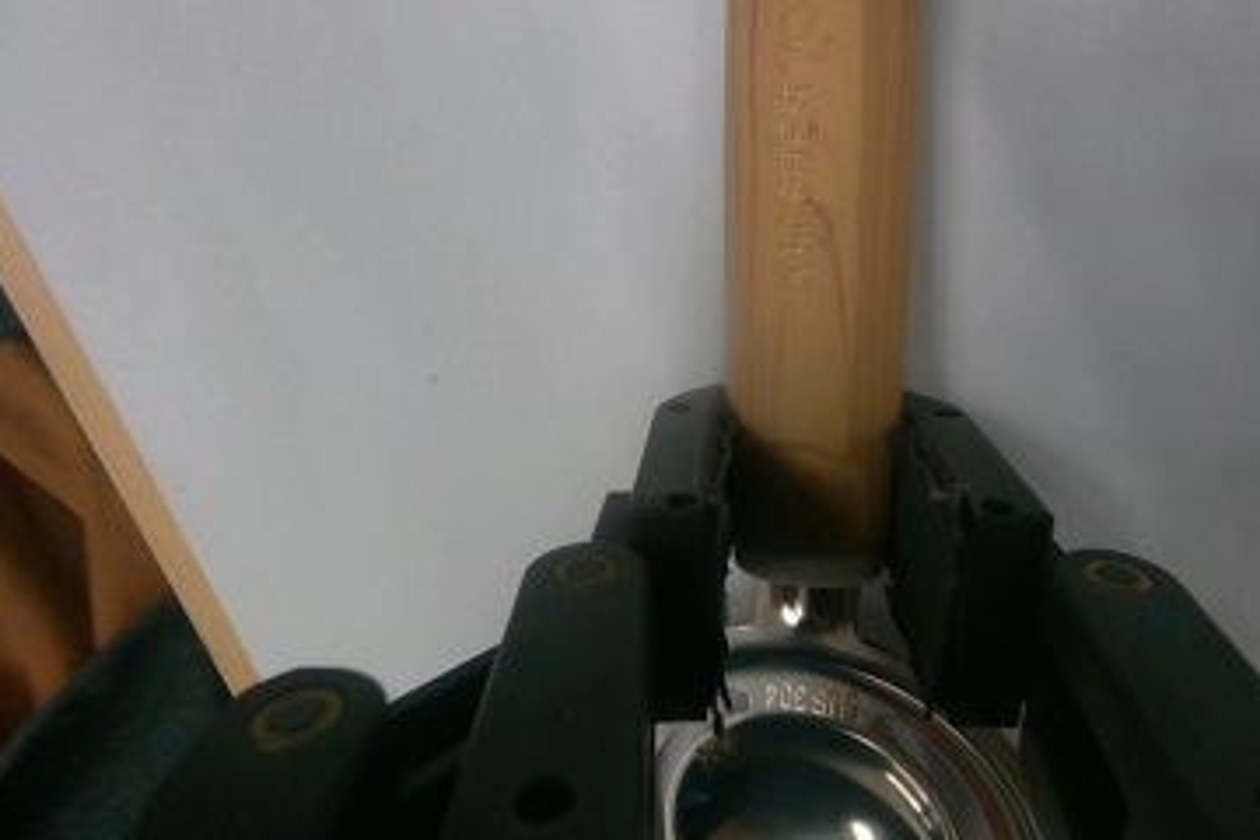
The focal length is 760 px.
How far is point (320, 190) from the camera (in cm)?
12.0
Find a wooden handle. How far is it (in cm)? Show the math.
Position in the image: (820, 54)
Edges: (729, 292), (904, 292)
Size in the image = 904 − 729 = 175 px
Actual size ≈ 2.0 cm
Depth = focal length × actual size ÷ size in the image = 760 × 2.0 ÷ 175 = 8.7 cm
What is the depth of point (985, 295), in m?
0.10
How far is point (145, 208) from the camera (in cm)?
12.7
